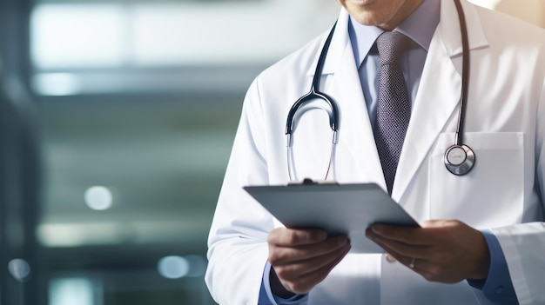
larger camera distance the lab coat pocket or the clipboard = lab coat pocket
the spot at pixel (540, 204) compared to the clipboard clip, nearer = clipboard clip
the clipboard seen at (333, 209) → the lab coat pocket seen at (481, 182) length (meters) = 0.37
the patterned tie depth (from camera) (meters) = 1.87
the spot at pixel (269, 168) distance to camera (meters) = 1.94
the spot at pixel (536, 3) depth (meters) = 2.18
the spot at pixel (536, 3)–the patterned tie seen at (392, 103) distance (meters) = 0.47
